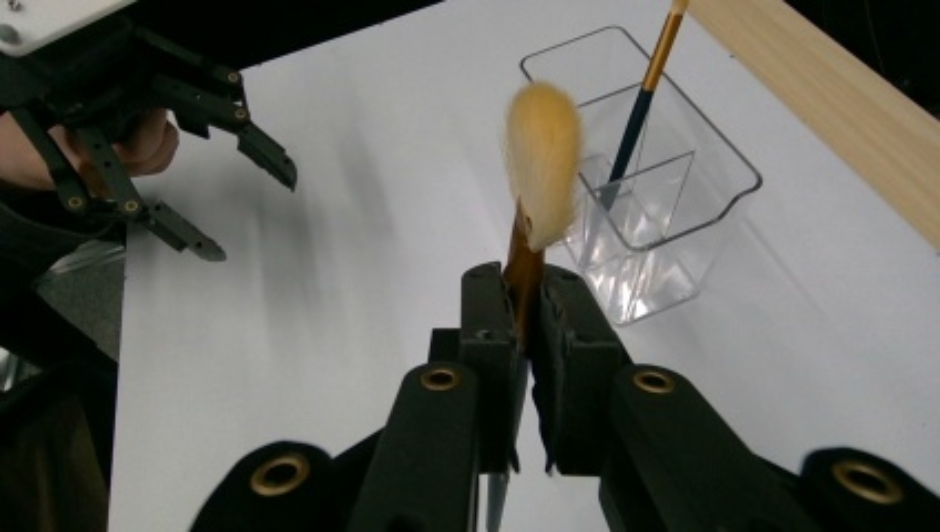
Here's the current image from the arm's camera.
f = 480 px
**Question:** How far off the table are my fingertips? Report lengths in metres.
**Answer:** Around 0.176 m.

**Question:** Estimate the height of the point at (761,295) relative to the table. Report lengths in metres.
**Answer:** Around 0.000 m.

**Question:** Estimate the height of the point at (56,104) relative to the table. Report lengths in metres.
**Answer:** Around 0.144 m.

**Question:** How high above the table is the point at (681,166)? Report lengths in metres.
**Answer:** Around 0.075 m.

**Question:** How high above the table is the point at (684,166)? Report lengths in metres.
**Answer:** Around 0.074 m.

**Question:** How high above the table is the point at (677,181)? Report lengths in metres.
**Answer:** Around 0.065 m.

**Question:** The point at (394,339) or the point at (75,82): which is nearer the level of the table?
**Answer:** The point at (394,339).

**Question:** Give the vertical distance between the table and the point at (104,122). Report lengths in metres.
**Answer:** Around 0.128 m.

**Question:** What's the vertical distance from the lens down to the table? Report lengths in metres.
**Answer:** Around 0.277 m.

